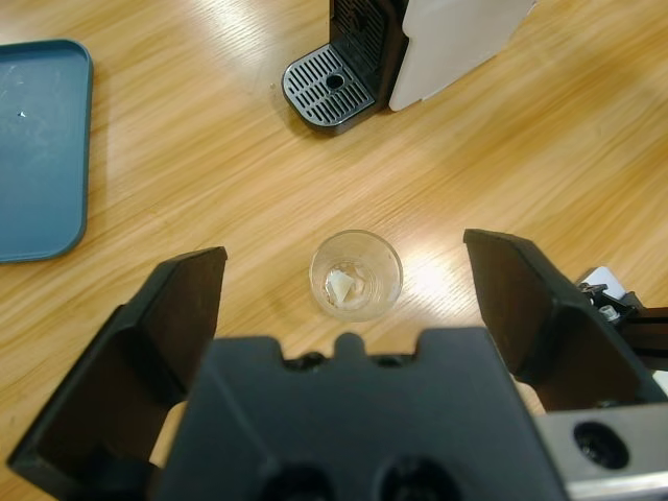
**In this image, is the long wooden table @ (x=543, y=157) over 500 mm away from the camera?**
No.

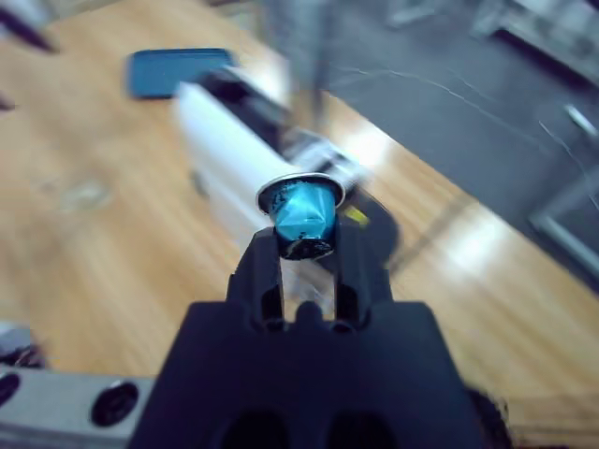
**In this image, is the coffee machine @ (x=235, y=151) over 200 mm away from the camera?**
Yes.

